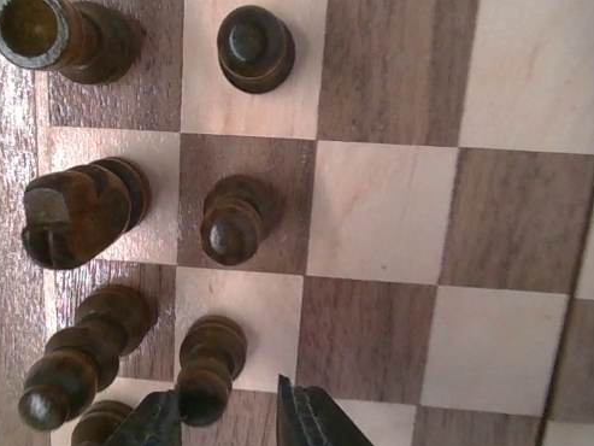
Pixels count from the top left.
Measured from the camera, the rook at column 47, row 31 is 0.080 m away.
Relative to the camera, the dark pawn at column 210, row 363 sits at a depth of 0.103 m.
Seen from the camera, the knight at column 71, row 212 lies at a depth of 0.080 m.
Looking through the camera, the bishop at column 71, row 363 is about 0.087 m away.
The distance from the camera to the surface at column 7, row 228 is 0.115 m.
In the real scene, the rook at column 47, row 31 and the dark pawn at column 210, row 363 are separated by 0.068 m, point to point.
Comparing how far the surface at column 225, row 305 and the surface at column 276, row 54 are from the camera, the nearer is the surface at column 276, row 54.
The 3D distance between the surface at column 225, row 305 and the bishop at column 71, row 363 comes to 0.041 m.
